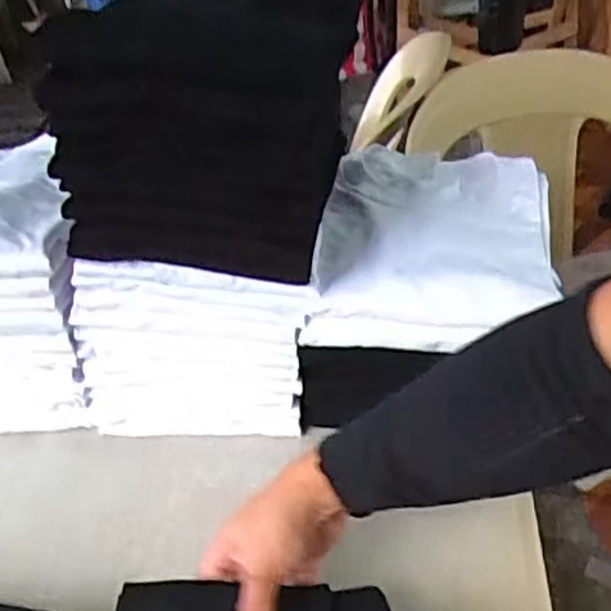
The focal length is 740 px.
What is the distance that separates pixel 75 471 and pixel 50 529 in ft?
0.22

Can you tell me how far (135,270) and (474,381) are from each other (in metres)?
0.32

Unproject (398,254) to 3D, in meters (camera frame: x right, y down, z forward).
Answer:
(0.082, -0.044, 0.659)

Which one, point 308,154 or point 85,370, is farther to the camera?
point 85,370

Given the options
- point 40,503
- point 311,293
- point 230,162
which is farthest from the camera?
point 40,503

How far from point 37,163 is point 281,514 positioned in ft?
1.48

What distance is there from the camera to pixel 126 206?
584 mm

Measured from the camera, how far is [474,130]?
1.31 meters

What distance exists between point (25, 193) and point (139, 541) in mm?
341

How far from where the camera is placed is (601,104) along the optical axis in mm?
1286

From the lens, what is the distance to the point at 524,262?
26.76 inches

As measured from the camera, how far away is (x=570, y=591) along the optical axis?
140.7 centimetres

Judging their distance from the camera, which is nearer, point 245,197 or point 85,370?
point 245,197

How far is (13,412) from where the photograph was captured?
28.84 inches

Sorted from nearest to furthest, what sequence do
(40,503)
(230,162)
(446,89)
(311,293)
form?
(230,162) < (311,293) < (40,503) < (446,89)

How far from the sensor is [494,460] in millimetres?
412

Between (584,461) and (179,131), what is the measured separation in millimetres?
359

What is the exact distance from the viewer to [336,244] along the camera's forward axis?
68.5cm

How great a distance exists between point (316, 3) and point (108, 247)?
28.3 cm

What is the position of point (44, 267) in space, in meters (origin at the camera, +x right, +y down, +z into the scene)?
(-0.217, -0.031, 0.618)

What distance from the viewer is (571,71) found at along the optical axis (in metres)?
1.25

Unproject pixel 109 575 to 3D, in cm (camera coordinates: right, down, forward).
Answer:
(-17.1, 23.6, 63.5)

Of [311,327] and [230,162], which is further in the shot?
[311,327]
